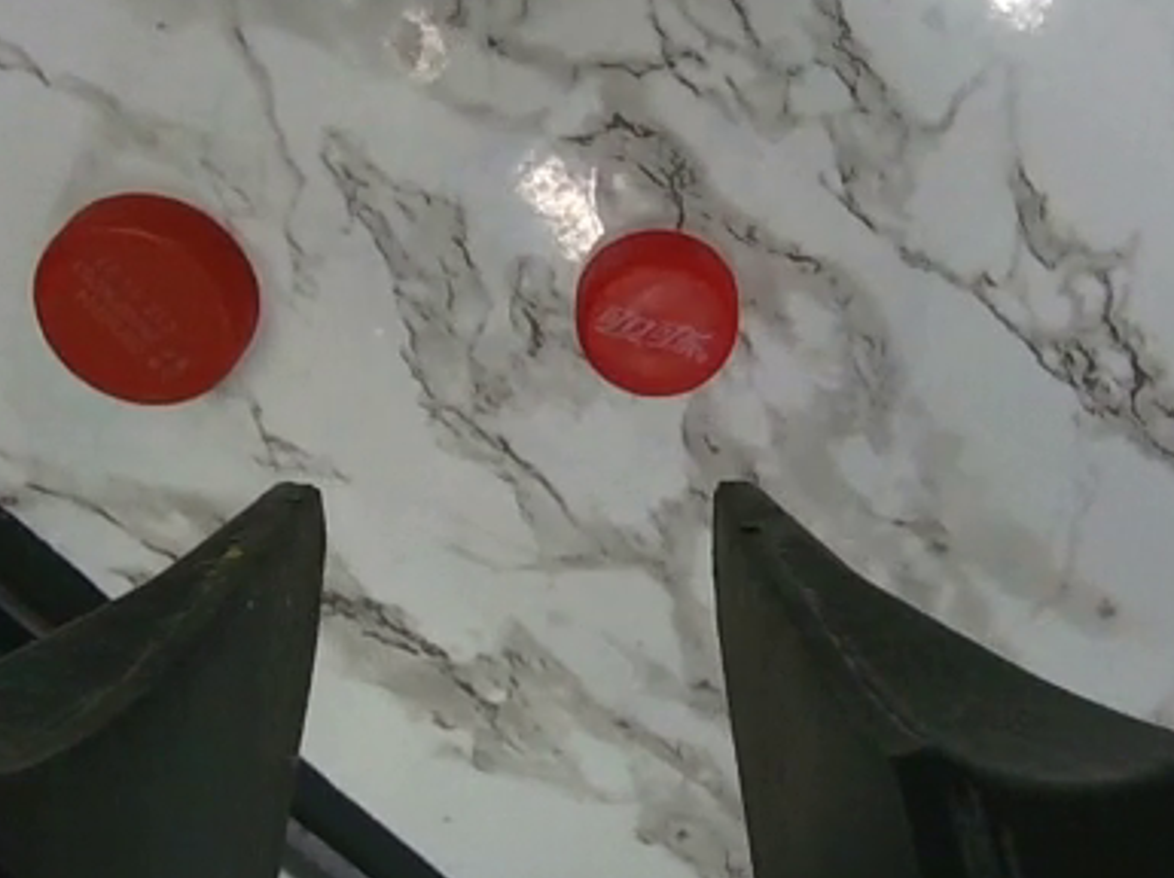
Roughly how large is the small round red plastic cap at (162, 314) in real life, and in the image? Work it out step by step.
True span ≈ 3.9 cm
Edge pixels: (70, 222), (225, 377)
Span in the image = √((225 − 70)² + (377 − 222)²) = 219 px
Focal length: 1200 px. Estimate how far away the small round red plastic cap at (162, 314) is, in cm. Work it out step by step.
Distance = focal length × true span ÷ span in the image = 1200 × 3.9 ÷ 219 = 21.4 cm
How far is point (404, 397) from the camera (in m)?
0.240
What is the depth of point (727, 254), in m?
0.221
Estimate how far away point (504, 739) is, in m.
0.284
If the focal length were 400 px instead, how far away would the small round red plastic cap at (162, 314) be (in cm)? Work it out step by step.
Distance = focal length × true span ÷ span in the image = 400 × 3.9 ÷ 219 = 7.1 cm
